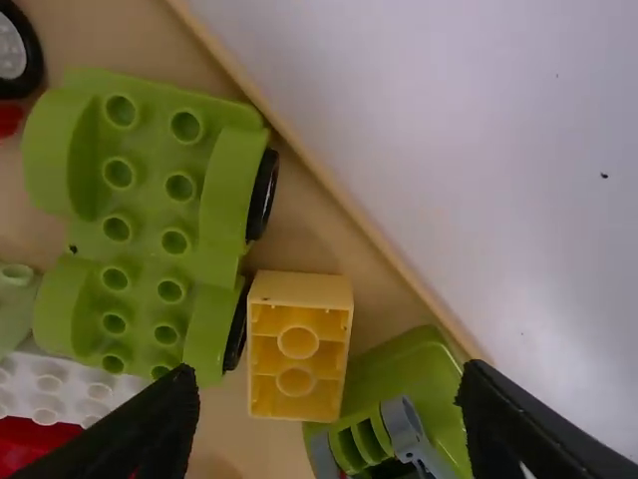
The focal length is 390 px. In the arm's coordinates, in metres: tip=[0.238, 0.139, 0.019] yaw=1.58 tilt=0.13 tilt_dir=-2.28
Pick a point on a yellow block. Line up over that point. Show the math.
Yellow block: pixel (298, 343)
Where the gripper would land: (337, 321)
Error right in the image ≈ -0.012 m
Error up in the image ≈ -0.009 m
Image right, in the arm's axes = (cos(yaw), sin(yaw)) = (cos(1.58), sin(1.58)) = (-0.009, 1.000)
Image up, in the arm's axes = (-sin(yaw), cos(yaw)) = (-1.000, -0.009)
Move = error right · image right + error up · image up = -0.012 · (-0.009, 1.000) + (-0.009) · (-1.000, -0.009) = (0.009, -0.012) m
Target = tip + move = (0.238, 0.139) + (0.009, -0.012) = (0.247, 0.127) m
Distance to move = √(0.009² + (-0.012)²) = 0.015 m
Lined up before moving (within 0.02 m)? 0.015 < 0.02, so yes
